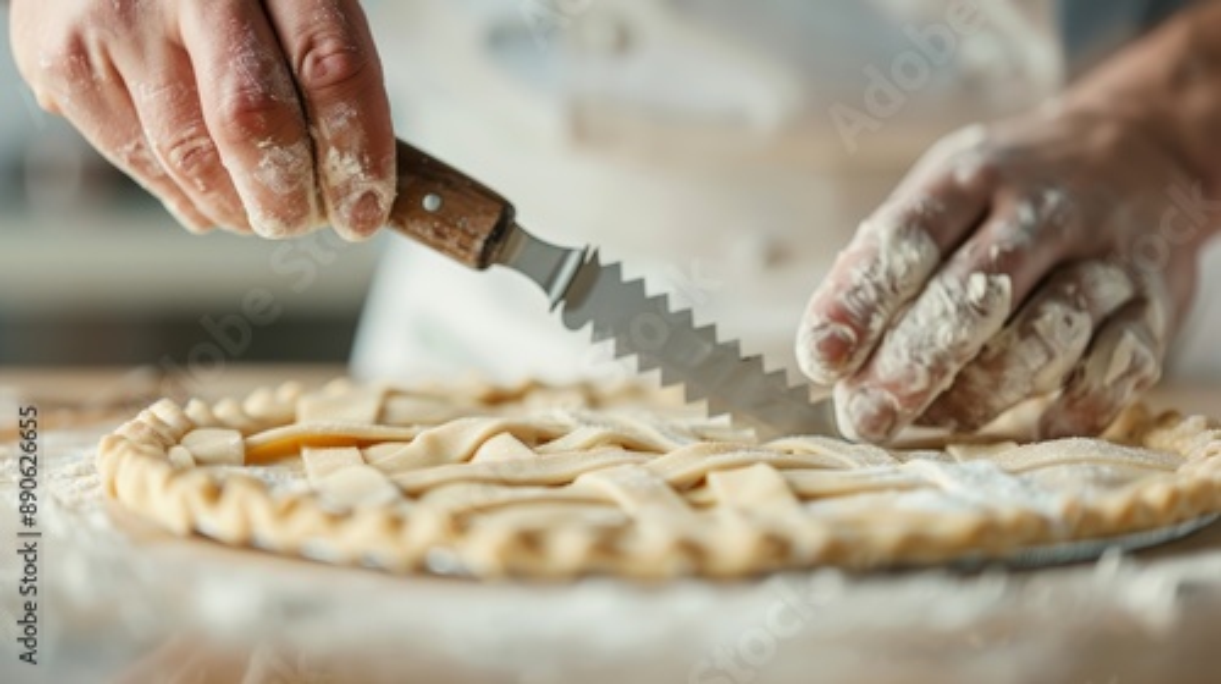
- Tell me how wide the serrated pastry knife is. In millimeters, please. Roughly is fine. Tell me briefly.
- The breadth of the serrated pastry knife is about 23mm.
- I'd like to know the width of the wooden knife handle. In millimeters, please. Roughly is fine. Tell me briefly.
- Width-wise, the wooden knife handle comes in at 24mm.
